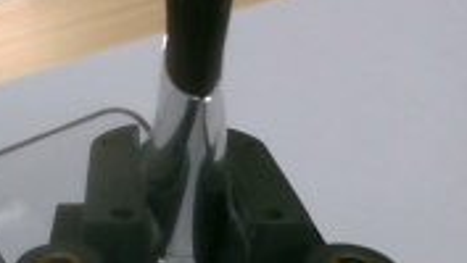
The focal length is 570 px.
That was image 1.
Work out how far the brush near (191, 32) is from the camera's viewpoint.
approx. 2.8 inches
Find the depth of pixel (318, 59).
approx. 13.7 inches
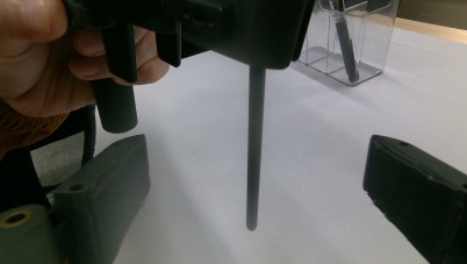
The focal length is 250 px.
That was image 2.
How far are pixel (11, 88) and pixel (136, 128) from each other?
approx. 7.3 inches
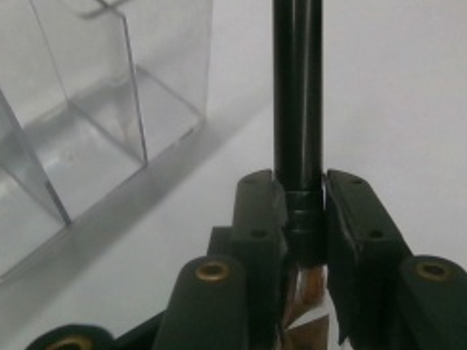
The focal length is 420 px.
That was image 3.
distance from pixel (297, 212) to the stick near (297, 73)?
approx. 1.2 inches
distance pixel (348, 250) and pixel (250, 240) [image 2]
approx. 2.6 inches
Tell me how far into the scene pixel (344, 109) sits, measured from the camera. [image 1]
approx. 12.7 inches
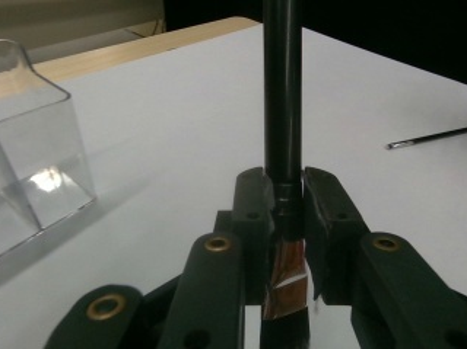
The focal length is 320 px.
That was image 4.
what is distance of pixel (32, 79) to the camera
approx. 7.9 inches
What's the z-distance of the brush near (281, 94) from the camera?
approx. 3.2 inches
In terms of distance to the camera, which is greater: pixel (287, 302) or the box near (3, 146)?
the box near (3, 146)
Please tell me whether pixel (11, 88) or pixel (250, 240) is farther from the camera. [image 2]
pixel (250, 240)
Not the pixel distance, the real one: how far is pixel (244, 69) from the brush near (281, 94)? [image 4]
approx. 15.1 inches
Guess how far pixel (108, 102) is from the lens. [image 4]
approx. 13.5 inches
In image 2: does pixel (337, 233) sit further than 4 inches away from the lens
yes
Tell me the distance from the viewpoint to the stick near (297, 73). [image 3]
approx. 3.2 inches
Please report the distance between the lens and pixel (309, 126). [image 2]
approx. 10.6 inches
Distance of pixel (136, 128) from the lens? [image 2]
approx. 13.0 inches
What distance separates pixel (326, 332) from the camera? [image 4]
approx. 7.2 inches
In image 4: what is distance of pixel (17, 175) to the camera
approx. 7.2 inches
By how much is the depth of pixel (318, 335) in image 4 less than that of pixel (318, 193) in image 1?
3.7 inches
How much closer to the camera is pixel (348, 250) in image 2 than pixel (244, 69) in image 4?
10.9 inches
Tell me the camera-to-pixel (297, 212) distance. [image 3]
approx. 3.5 inches
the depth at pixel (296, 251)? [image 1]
approx. 3.2 inches
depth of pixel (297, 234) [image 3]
approx. 3.5 inches
